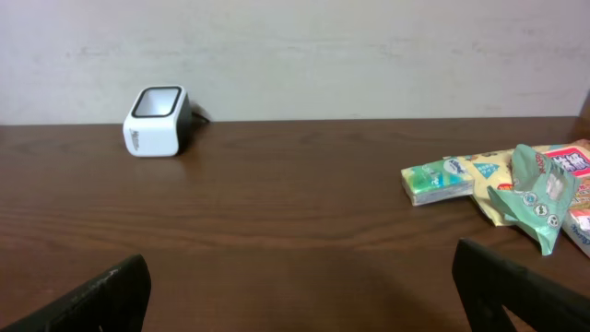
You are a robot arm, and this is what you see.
The green packet at (533, 206) lies ahead of the gripper tips, along the gripper axis, by 7.9 in.
For alignment with the green packet at (533, 206), the direction of travel is right.
